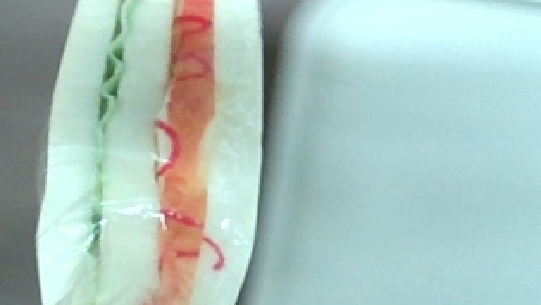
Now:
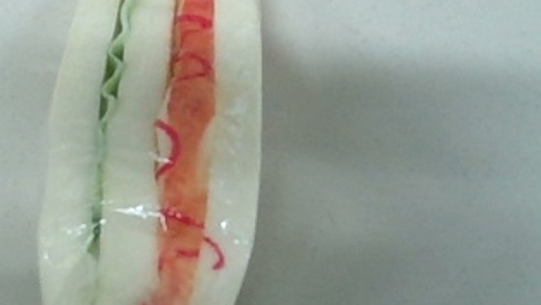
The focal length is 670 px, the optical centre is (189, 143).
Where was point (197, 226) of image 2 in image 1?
moved
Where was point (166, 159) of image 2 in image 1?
moved
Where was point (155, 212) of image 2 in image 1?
moved
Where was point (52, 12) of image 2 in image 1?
out of view
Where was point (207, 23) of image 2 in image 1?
moved
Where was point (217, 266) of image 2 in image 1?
moved
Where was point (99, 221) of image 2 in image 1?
moved
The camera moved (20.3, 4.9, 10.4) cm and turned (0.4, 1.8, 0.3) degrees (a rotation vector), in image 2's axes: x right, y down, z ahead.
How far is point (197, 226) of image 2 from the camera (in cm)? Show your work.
Same point in image 1: it moved, so can't triangulate
Estimated depth ≈ 13.2 cm
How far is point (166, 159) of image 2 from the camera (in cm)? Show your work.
Same point in image 1: it moved, so can't triangulate
Estimated depth ≈ 13.9 cm
